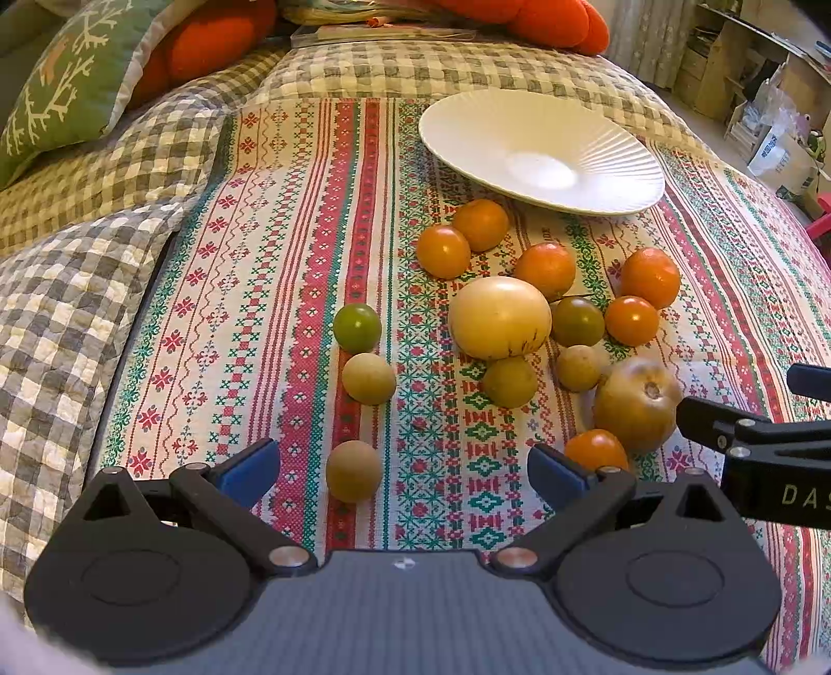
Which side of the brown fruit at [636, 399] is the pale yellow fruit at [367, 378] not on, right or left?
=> Right.
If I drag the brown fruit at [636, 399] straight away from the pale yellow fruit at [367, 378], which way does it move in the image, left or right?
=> Right.
